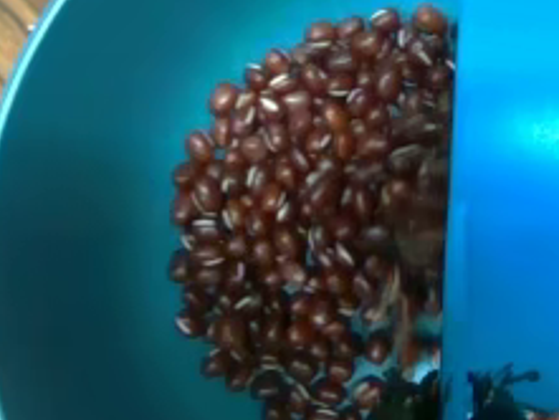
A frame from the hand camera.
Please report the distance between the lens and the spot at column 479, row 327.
9.7 cm
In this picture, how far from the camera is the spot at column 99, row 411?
17.0 cm
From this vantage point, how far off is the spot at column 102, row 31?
16.3 cm
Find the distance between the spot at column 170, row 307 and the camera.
19.7 cm
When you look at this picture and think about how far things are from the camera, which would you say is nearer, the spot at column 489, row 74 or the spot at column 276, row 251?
the spot at column 489, row 74
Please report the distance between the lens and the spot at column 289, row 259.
19.5 cm
